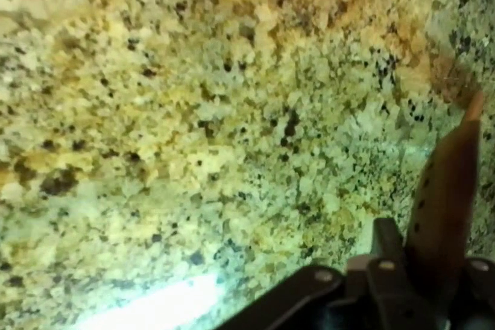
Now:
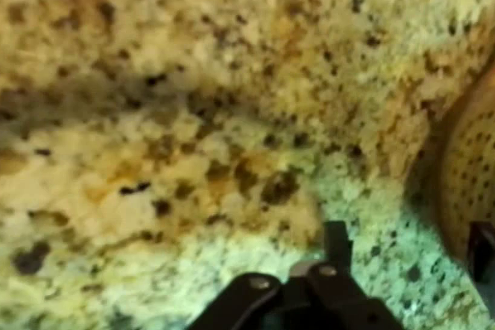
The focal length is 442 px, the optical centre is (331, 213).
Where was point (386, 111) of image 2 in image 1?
[163, 127]
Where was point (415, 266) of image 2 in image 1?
[197, 252]
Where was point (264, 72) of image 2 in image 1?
[41, 91]
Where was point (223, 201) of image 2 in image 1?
[2, 189]
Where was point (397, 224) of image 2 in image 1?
[177, 217]
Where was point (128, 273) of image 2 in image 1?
out of view
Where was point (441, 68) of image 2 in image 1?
[217, 96]
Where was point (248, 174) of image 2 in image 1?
[25, 169]
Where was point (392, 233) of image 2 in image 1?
[173, 224]
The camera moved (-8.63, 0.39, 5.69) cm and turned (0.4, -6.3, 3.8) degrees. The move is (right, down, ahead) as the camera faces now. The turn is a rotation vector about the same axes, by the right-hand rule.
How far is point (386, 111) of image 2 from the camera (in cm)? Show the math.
In image 1: (163, 127)
Lens distortion: small
Corrected for the turn = (163, 127) rotated by (-0.4, 6.3, -3.8) degrees = (212, 142)
Parallax in x = 212 - 386 = -174 px
Pixels from centre = 212 - 331 = -119 px
Depth = (focal length · move right - pixels from centre · move ahead) / parallax = (442 · (-8.63) - (-119) · 5.69) / (-174) = (-3814.46 - (-677.11)) / (-174) = -3137.35 / (-174) = 18.0 cm
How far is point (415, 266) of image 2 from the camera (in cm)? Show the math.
In image 1: (197, 252)
Lens distortion: small
Corrected for the turn = (197, 252) rotated by (-0.4, 6.3, -3.8) degrees = (251, 261)
Parallax in x = 251 - 415 = -164 px
Pixels from centre = 251 - 331 = -80 px
Depth = (focal length · move right - pixels from centre · move ahead) / parallax = (442 · (-8.63) - (-80) · 5.69) / (-164) = (-3814.46 - (-455.2)) / (-164) = -3359.26 / (-164) = 20.5 cm
